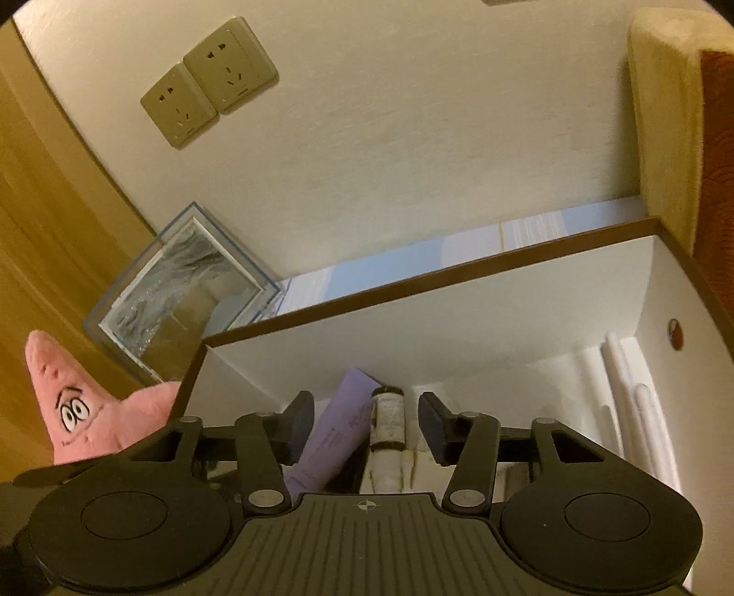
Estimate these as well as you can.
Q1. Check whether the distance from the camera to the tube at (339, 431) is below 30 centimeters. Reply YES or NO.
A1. YES.

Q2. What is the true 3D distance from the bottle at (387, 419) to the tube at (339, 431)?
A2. The distance is about 3.7 centimeters.

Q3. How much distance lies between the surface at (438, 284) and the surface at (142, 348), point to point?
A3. Somewhere around 36.2 centimeters.

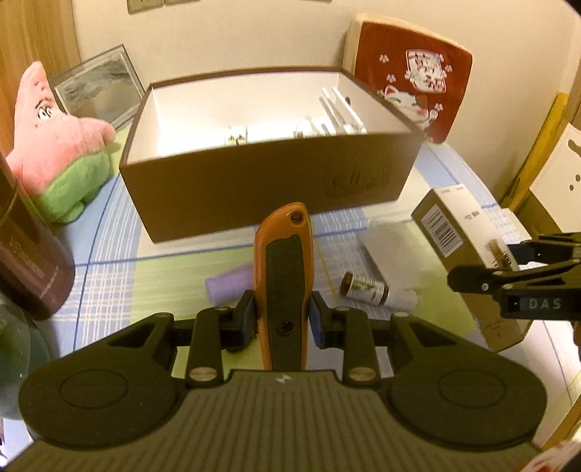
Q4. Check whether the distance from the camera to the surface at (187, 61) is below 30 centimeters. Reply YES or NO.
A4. NO.

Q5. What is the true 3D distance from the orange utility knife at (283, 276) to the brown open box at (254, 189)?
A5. The distance is about 16.2 centimeters.

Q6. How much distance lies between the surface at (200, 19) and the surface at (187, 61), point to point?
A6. Somewhere around 10.7 centimeters.

